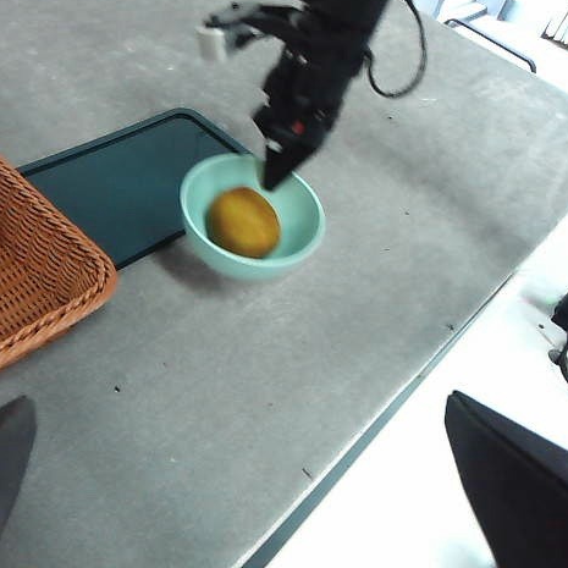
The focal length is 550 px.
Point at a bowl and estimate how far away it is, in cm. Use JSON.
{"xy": [297, 207], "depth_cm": 52.1}
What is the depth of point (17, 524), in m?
0.357
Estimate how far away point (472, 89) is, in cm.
87.7
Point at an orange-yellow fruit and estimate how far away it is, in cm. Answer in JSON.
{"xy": [242, 222], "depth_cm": 48.6}
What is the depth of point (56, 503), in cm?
36.9
